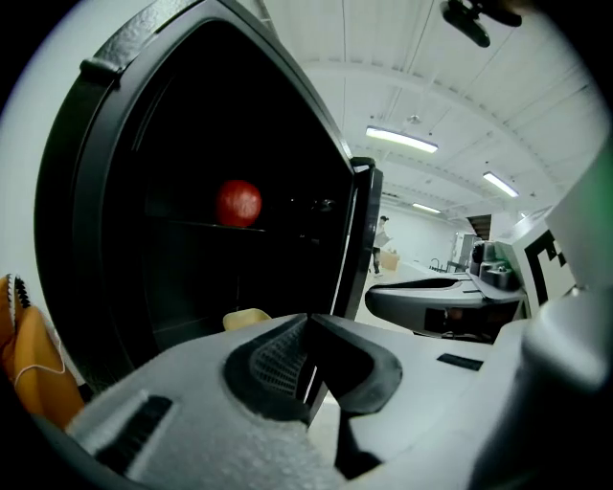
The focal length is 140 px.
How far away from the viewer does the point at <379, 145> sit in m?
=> 2.6 metres
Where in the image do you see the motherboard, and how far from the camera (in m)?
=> No motherboard visible
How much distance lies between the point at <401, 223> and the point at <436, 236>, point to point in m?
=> 1.4 metres
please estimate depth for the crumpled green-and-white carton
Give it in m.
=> Not in this picture
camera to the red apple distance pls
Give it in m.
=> 0.2 metres
